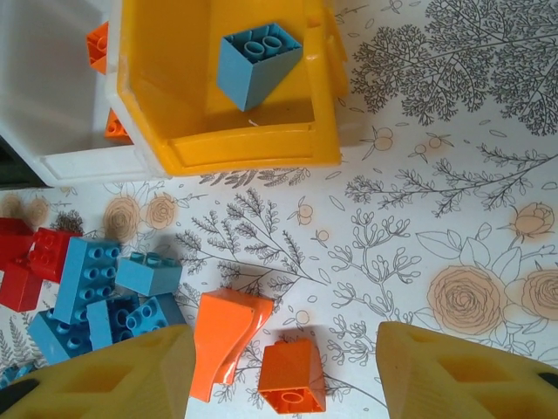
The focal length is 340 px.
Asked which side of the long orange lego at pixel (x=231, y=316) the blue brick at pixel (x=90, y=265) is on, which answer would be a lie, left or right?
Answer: Right
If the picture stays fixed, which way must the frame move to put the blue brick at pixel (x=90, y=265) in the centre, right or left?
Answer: Left
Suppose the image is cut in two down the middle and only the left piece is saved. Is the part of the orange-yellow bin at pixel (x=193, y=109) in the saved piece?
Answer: Yes
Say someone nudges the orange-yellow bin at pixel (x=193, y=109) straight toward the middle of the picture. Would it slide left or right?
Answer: Right
